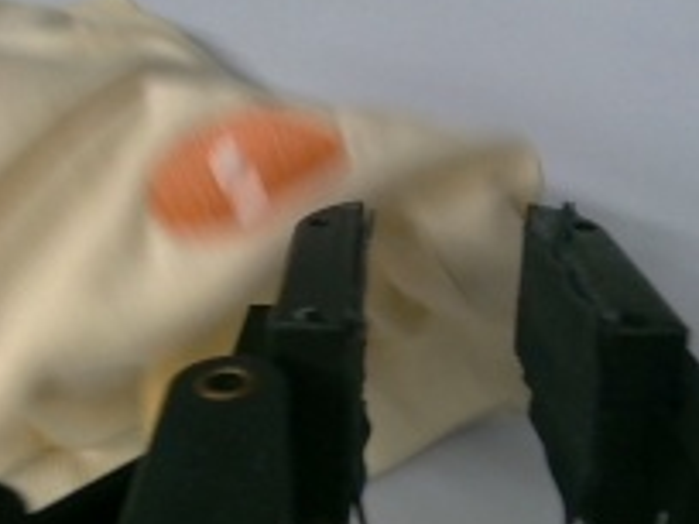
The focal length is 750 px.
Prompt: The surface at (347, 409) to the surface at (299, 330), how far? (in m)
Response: Approximately 0.009 metres.

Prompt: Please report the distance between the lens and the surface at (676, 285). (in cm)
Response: Its depth is about 17.3 centimetres.

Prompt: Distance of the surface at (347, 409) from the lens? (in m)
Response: Approximately 0.073 metres.

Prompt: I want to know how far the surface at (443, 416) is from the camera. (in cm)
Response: I'd say 15.9 centimetres.

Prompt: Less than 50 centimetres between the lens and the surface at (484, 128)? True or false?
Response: true

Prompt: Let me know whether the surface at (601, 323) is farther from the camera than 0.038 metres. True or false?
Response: true

